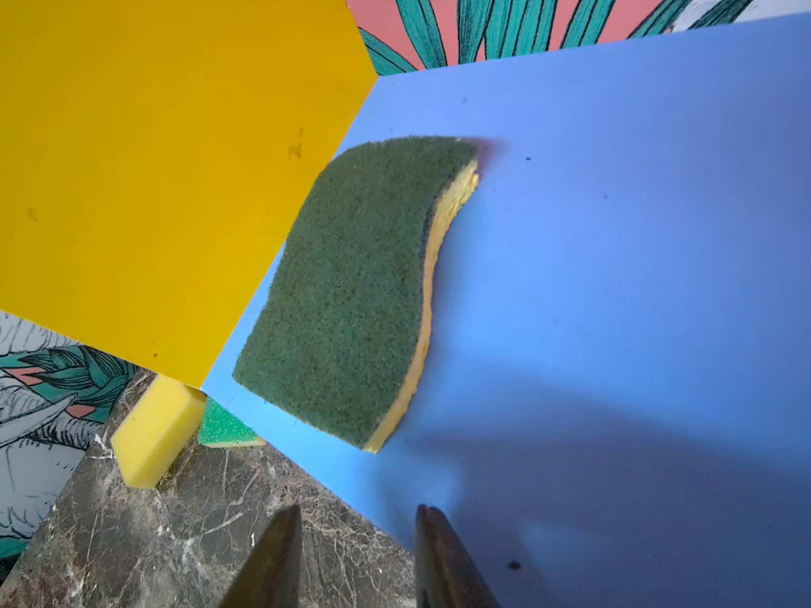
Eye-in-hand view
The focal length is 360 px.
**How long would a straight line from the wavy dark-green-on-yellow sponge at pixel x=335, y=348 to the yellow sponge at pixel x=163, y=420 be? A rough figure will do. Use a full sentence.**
The distance separating the wavy dark-green-on-yellow sponge at pixel x=335, y=348 and the yellow sponge at pixel x=163, y=420 is roughly 313 mm.

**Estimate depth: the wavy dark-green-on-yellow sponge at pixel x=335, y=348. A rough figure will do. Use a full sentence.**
Judging by eye, the wavy dark-green-on-yellow sponge at pixel x=335, y=348 is 125 mm from the camera.

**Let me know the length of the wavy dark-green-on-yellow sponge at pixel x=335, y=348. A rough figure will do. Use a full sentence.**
The estimated length of the wavy dark-green-on-yellow sponge at pixel x=335, y=348 is 112 mm.

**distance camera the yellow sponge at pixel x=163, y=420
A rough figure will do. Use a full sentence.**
From the lens, the yellow sponge at pixel x=163, y=420 is about 363 mm away.

